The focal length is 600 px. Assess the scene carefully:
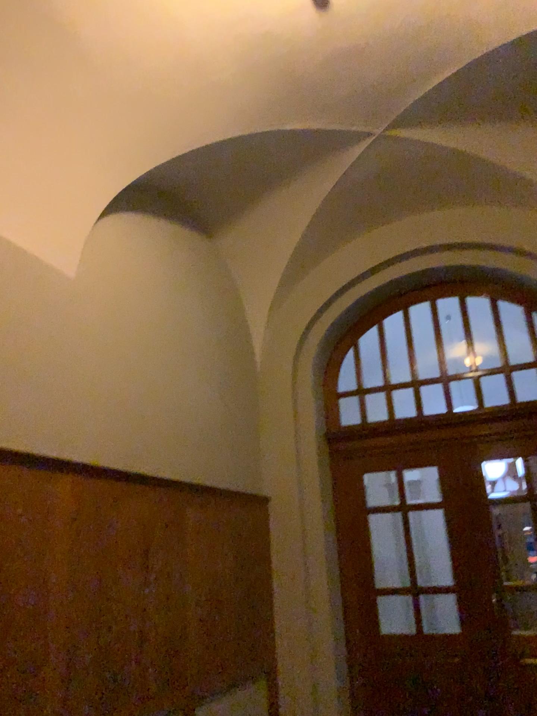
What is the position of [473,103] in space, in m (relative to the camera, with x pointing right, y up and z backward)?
(1.45, 1.75, -4.24)

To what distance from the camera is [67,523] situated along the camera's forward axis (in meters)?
3.06

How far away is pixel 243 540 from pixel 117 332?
6.87ft

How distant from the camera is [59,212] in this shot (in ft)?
11.2

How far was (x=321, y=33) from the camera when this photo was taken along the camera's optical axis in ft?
11.9

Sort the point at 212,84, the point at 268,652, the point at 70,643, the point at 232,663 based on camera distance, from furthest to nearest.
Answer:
the point at 268,652 > the point at 232,663 > the point at 212,84 > the point at 70,643

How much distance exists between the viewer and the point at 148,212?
176 inches

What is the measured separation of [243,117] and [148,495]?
2.58m

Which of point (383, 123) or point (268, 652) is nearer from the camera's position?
point (383, 123)

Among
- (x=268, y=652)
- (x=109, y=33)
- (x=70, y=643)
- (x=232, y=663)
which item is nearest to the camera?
(x=70, y=643)

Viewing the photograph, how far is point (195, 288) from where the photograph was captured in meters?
4.97

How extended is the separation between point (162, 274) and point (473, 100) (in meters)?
2.54

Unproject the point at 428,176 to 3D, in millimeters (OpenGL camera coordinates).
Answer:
(1338, 1451, -4988)

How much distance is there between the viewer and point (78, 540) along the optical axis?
3111 millimetres

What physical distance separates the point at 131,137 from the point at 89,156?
32cm

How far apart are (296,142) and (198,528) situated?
2954mm

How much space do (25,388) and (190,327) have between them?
188cm

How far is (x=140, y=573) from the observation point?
3.52m

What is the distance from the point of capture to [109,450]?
3.52 meters

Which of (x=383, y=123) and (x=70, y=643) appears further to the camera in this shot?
(x=383, y=123)

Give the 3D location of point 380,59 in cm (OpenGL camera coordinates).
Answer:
(72, 186, -383)

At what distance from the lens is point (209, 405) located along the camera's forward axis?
15.8 ft

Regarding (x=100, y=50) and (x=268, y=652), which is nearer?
(x=100, y=50)
